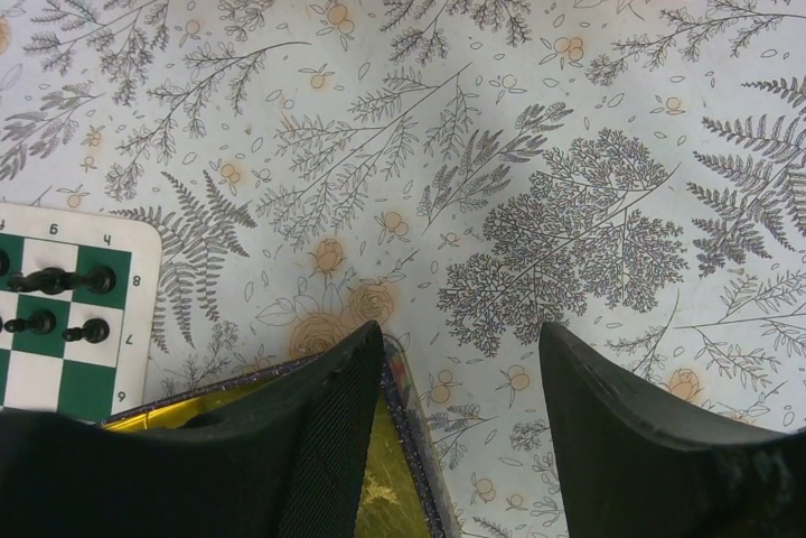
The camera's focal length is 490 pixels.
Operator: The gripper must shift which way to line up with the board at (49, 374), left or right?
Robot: left
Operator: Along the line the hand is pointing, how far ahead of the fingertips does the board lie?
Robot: 6.7 cm
